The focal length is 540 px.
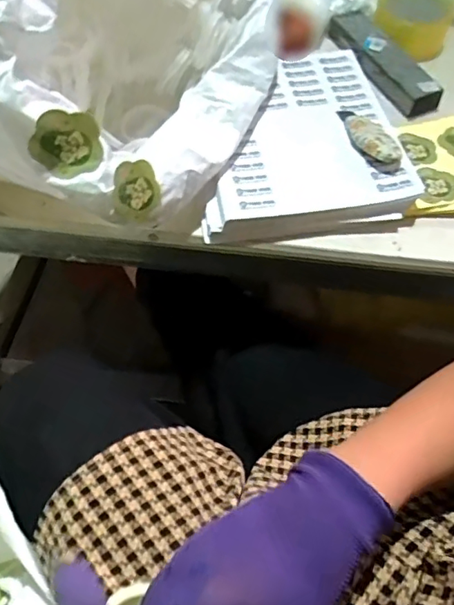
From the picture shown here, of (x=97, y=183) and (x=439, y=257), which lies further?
(x=439, y=257)

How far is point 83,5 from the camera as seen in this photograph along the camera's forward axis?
52.2 cm

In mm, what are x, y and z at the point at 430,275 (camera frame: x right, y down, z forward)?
(211, -28, 548)

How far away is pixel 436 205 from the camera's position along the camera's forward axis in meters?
0.56

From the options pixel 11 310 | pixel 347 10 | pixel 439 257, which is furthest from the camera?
pixel 11 310

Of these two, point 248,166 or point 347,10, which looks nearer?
point 248,166

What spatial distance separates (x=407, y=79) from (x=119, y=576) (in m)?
0.62

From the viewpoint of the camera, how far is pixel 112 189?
43.9 cm

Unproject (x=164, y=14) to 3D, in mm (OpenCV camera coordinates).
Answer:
(-65, -304, 573)

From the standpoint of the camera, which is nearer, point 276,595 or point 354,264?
point 276,595

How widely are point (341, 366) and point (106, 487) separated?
0.32m

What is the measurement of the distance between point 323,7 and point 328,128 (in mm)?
269

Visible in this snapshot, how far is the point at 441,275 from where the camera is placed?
545 mm

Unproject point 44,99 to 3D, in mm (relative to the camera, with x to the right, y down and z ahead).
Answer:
(-138, -155, 418)

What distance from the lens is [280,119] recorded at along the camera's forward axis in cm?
60.5

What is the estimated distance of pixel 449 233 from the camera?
0.55 meters

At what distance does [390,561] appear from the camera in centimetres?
35.3

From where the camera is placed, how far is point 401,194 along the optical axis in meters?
0.54

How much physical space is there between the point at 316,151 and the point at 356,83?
138mm

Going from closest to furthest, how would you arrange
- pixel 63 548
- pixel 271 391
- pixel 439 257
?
1. pixel 63 548
2. pixel 439 257
3. pixel 271 391

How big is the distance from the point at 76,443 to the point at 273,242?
0.876 feet

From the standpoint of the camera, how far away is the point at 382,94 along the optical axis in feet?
2.20

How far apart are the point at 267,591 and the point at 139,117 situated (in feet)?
1.82
